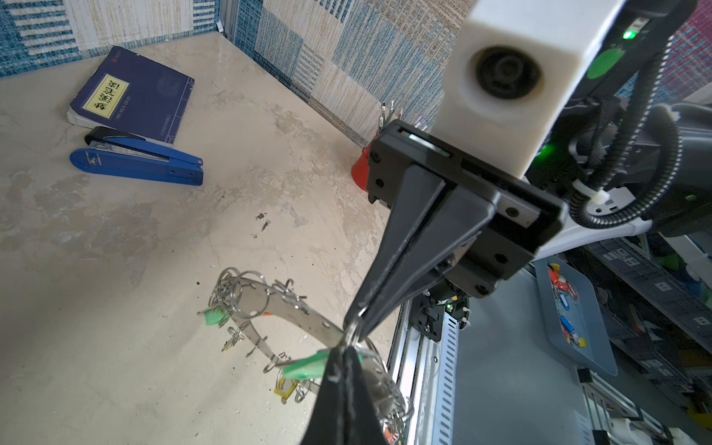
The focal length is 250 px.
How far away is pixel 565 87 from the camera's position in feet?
0.229

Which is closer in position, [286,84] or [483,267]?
[483,267]

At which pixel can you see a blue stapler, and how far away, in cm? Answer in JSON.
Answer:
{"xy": [134, 160], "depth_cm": 36.0}

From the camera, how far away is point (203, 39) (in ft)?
2.028

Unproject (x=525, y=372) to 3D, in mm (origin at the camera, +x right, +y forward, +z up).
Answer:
(402, 543, -321)

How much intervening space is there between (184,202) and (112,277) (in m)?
0.129

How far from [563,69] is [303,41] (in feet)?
2.370

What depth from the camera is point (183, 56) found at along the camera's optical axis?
0.557m

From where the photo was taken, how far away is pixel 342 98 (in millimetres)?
702

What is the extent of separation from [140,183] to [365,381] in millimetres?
443

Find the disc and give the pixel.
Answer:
[304,314]

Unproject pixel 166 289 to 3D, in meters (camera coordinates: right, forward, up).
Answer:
(-0.228, 0.326, -0.091)

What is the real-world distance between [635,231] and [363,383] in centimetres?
46.7

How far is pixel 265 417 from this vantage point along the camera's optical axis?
306 mm

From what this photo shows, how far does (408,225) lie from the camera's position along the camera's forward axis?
11.7cm

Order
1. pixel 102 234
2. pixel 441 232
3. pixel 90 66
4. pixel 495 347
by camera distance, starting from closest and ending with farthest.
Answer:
pixel 441 232 → pixel 102 234 → pixel 90 66 → pixel 495 347

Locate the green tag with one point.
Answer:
(304, 371)

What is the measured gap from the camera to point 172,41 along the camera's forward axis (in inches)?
22.24

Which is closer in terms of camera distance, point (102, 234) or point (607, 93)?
point (607, 93)

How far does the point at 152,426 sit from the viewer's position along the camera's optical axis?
0.261 m
